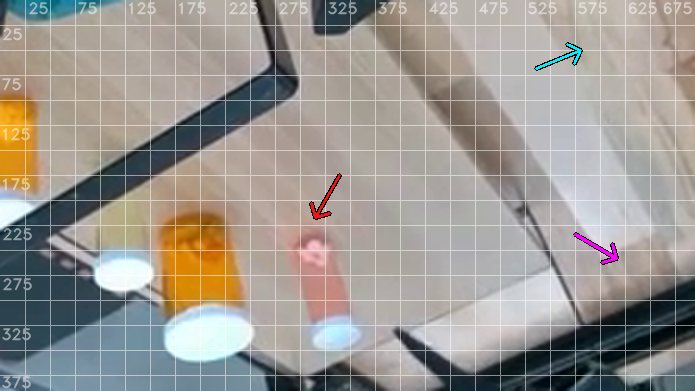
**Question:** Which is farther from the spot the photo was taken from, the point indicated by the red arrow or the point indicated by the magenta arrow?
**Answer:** point indicated by the magenta arrow

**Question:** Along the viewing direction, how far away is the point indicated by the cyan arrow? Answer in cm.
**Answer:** 48.3

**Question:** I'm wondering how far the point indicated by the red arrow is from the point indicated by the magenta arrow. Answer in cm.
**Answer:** 32.2

